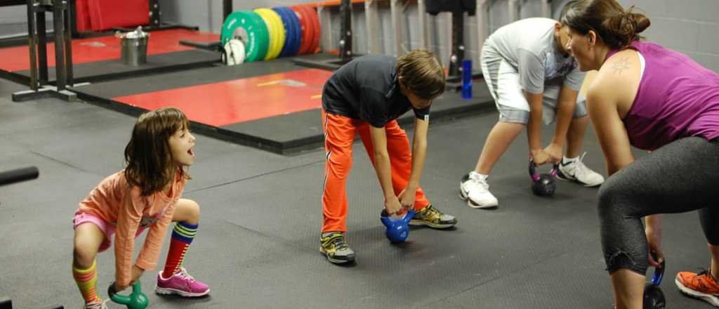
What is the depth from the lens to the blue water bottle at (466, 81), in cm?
621.9
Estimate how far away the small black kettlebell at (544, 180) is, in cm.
426.2
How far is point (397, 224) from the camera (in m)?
3.584
